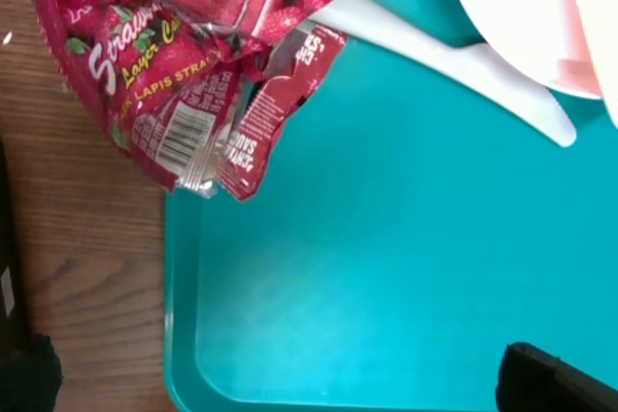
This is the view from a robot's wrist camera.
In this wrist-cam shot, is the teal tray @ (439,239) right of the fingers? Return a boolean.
true

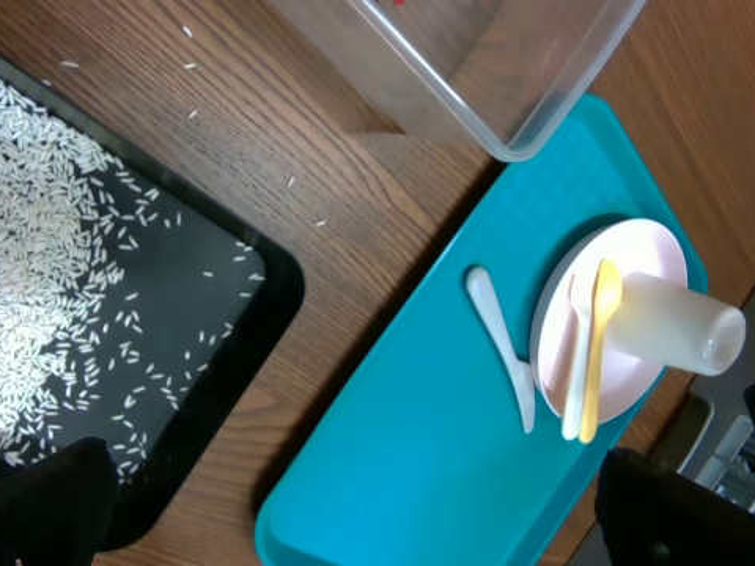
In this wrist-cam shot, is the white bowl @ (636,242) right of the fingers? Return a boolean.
true

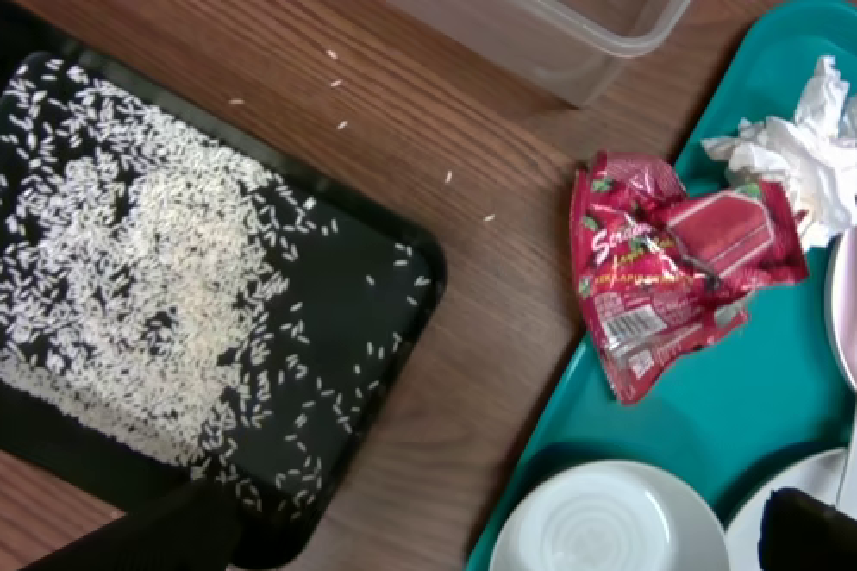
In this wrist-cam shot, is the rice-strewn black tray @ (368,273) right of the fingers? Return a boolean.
false

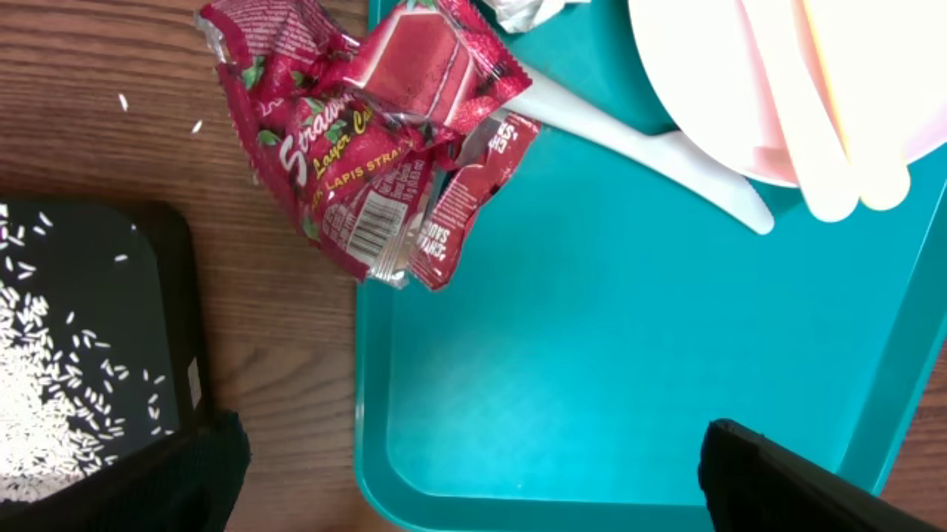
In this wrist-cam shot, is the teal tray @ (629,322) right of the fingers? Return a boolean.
true

